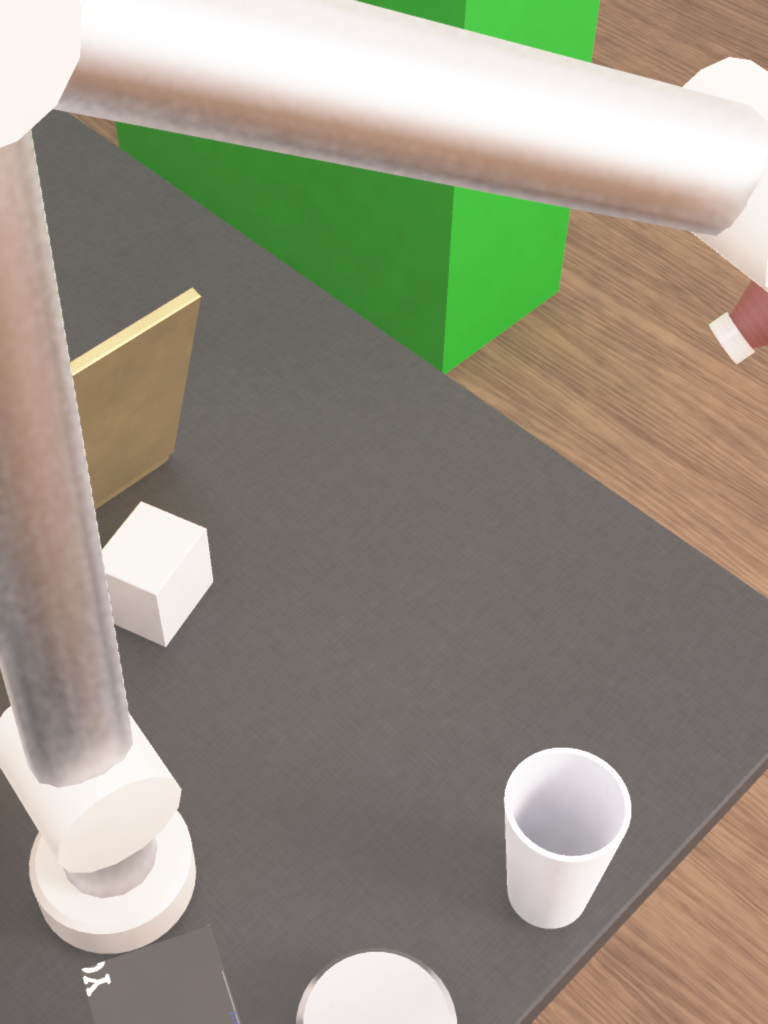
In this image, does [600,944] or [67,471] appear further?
[600,944]

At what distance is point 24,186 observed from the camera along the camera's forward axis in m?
0.45

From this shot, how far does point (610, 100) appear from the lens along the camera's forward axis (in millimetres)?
519

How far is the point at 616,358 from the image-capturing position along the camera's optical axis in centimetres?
201.6

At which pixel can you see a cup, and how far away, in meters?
(565, 823), 0.824 meters

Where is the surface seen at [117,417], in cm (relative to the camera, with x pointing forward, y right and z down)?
(92.4, -17.1, -6.1)

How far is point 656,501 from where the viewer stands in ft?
6.07

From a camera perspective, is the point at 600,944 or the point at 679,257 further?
the point at 679,257

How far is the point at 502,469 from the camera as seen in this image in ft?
3.44

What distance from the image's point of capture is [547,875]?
0.76m

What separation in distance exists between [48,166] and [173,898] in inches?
28.23

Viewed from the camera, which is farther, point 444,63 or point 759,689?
point 759,689

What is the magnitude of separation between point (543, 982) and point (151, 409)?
0.44 m

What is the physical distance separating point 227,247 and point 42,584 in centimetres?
66.6

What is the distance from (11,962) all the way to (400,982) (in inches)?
8.71

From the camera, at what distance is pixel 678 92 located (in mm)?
546

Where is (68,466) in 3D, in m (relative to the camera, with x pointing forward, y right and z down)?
(0.546, -0.119, -0.017)

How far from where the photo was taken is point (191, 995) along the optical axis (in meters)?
0.64
